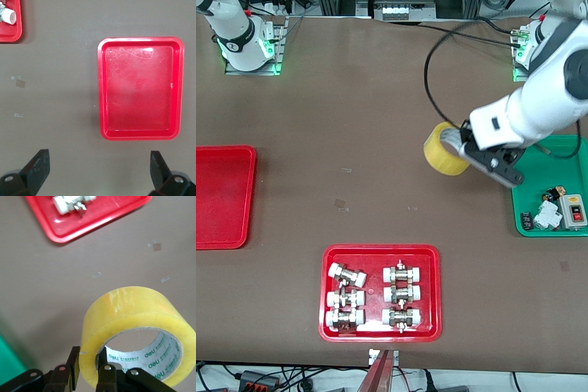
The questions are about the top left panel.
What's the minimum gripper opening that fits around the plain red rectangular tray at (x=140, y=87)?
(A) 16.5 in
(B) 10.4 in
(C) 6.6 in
(B)
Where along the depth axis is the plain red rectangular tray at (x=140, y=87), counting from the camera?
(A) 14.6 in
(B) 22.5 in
(B)
